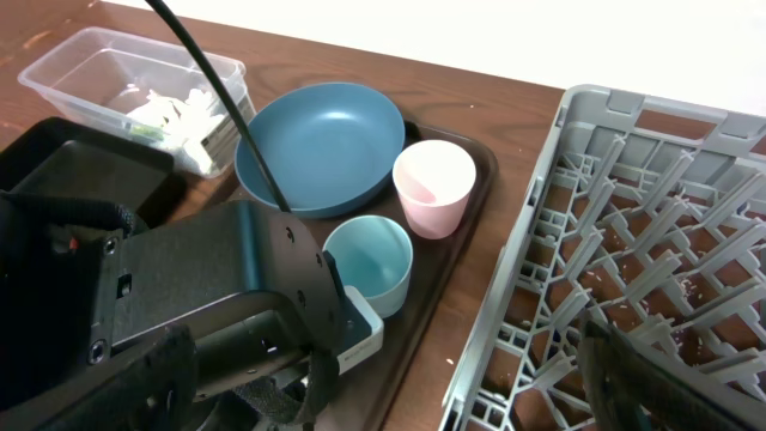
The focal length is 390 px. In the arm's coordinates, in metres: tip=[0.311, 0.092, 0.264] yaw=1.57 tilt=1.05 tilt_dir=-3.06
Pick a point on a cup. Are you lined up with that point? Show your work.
Cup: pixel (435, 168)
Where the gripper would land if it went straight down: below the image
Offset right in the image ≈ 0.026 m
Offset up in the image ≈ 0.235 m
Image right, in the arm's axes = (cos(yaw), sin(yaw)) = (cos(1.57), sin(1.57)) = (0.001, 1.000)
Image up, in the arm's axes = (-sin(yaw), cos(yaw)) = (-1.000, 0.001)
Move = offset right × image right + offset up × image up = 0.026 × (0.001, 1.000) + 0.235 × (-1.000, 0.001) = (-0.235, 0.026) m
Goal = tip + move = (0.311, 0.092) + (-0.235, 0.026) = (0.076, 0.118) m
Distance to move = √((-0.235)² + 0.026²) = 0.236 m
Lined up (within 0.02 m)? 0.236 ≥ 0.02, so no
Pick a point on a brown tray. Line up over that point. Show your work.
Brown tray: pixel (357, 408)
Where the gripper would land if it went straight down: below the image
Offset right in the image ≈ -0.056 m
Offset up in the image ≈ 0.030 m
Image right, in the arm's axes = (cos(yaw), sin(yaw)) = (cos(1.57), sin(1.57)) = (0.001, 1.000)
Image up, in the arm's axes = (-sin(yaw), cos(yaw)) = (-1.000, 0.001)
Move = offset right × image right + offset up × image up = -0.056 × (0.001, 1.000) + 0.030 × (-1.000, 0.001) = (-0.030, -0.056) m
Goal = tip + move = (0.311, 0.092) + (-0.030, -0.056) = (0.281, 0.036) m
Distance to move = √((-0.030)² + (-0.056)²) = 0.064 m
Lined up before moving (within 0.02 m)? 0.064 ≥ 0.02, so no
